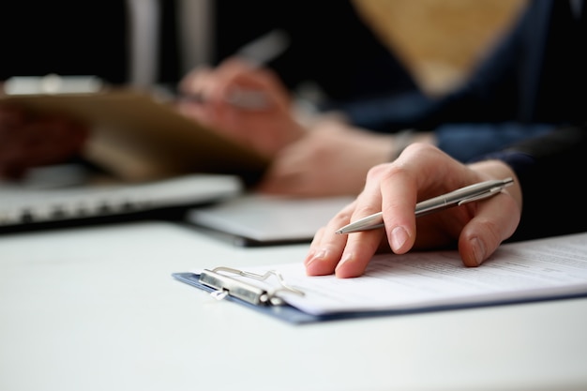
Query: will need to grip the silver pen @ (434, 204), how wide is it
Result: 0.9 cm.
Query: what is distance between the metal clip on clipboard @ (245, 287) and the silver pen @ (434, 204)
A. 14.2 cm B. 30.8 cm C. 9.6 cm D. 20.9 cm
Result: A
